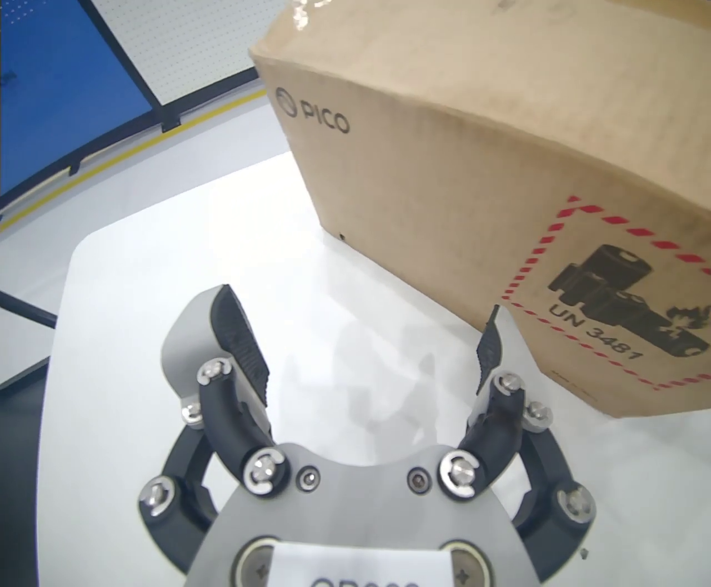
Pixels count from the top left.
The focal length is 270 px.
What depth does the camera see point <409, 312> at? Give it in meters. 0.235
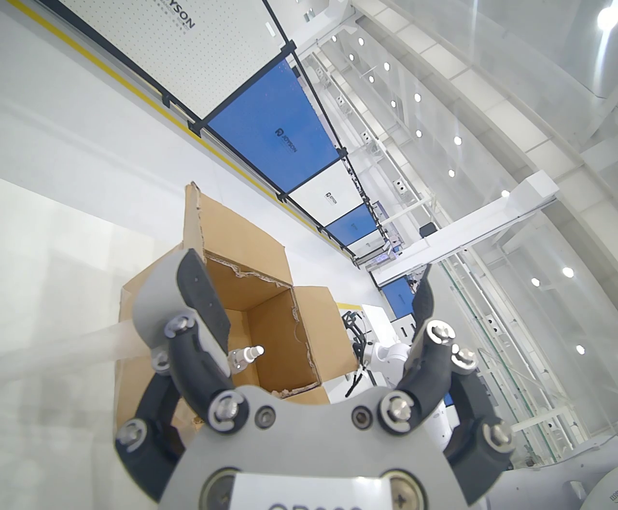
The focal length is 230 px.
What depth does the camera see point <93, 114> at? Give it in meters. 1.210
